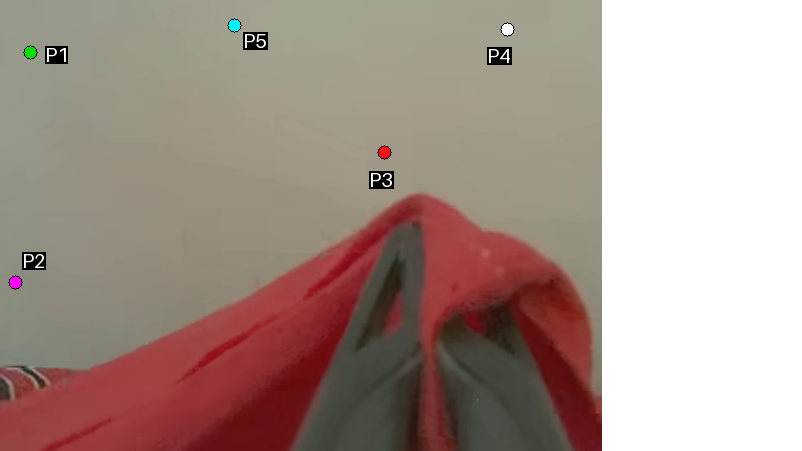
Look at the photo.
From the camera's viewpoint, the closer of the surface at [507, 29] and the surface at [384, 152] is the surface at [507, 29].
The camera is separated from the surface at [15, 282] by 0.488 m.
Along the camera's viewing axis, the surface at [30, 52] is 0.411 m out.
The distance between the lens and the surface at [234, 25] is 0.363 m.
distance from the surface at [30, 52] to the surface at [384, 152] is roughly 0.197 m
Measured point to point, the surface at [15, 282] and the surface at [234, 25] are 0.234 m apart.
